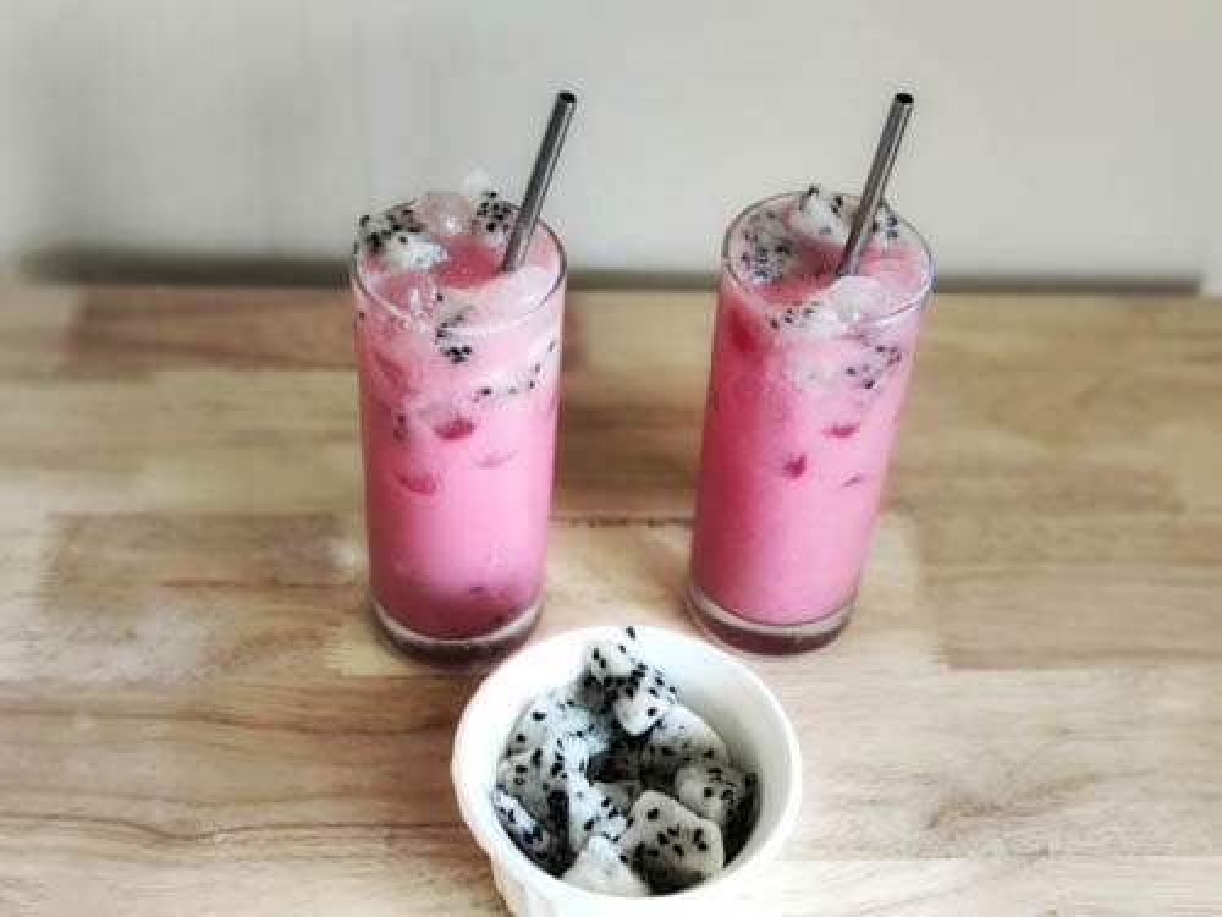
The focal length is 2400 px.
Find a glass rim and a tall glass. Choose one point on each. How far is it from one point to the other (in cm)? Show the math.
Glass rim: pixel (861, 321), depth ≈ 73.3 cm
Tall glass: pixel (795, 438), depth ≈ 76.7 cm
Gap across the image ≈ 4.0 cm
Depth gap = 76.7 − 73.3 = 3.4 cm
Total distance = √(gap across the image² + depth gap²) = √(4.0² + 3.4²) = 5.2 cm
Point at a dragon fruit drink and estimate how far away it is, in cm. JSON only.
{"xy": [455, 419], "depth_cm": 74.7}
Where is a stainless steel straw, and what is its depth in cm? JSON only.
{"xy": [876, 182], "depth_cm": 73.1}
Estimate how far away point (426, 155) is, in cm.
91.4
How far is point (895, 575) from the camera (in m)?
0.854
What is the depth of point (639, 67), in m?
0.893
